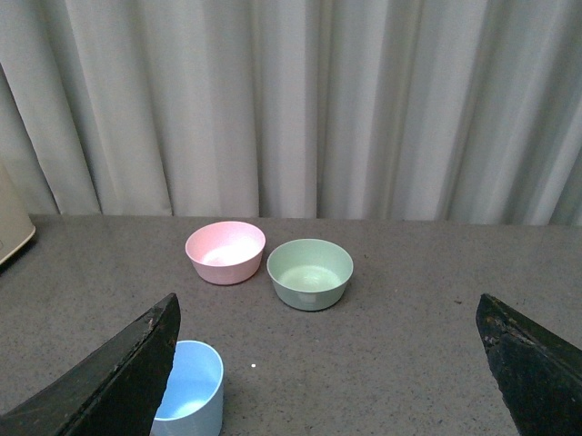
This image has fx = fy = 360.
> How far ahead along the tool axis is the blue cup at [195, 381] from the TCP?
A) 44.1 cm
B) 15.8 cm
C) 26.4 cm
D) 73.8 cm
B) 15.8 cm
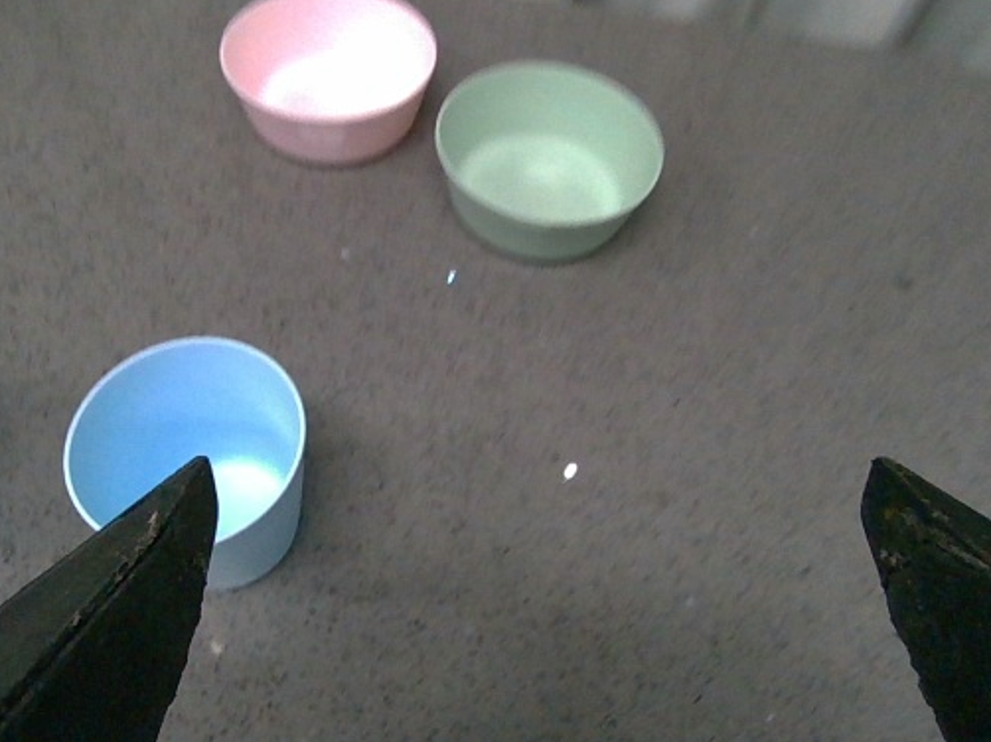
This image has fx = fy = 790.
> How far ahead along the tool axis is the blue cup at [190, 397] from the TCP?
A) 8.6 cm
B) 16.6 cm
B) 16.6 cm
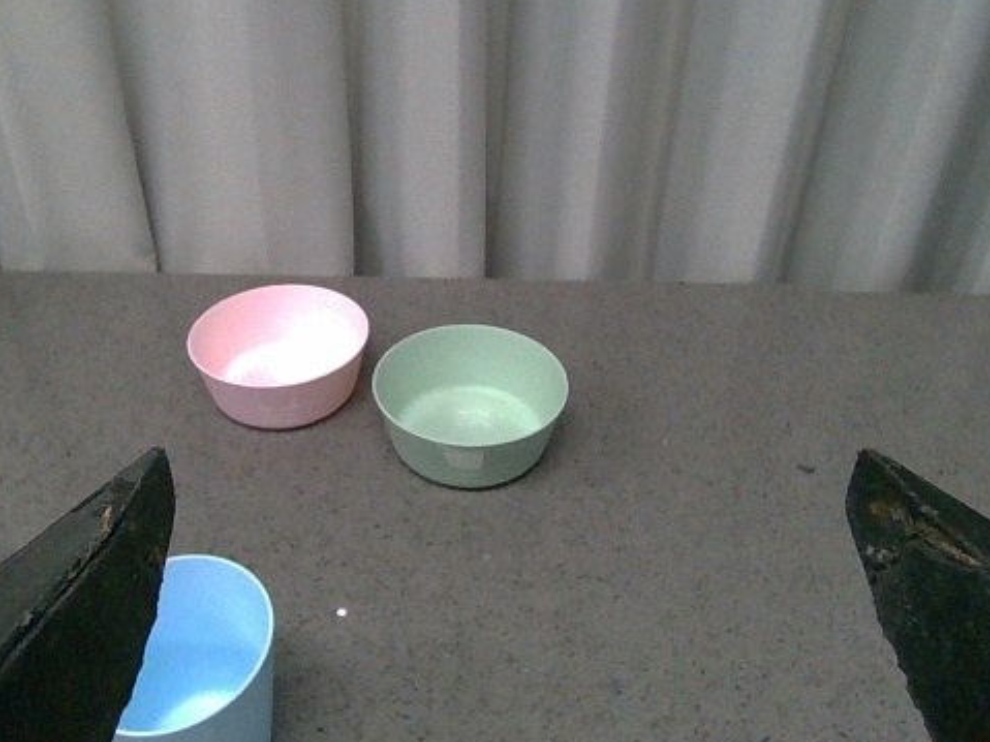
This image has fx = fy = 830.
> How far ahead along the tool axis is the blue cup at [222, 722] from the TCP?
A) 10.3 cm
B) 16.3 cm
A) 10.3 cm
